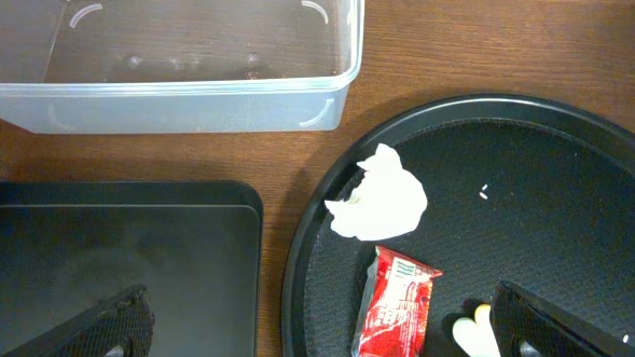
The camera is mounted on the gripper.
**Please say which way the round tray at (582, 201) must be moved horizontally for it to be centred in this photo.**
Left.

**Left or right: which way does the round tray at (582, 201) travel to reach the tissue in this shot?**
Left.

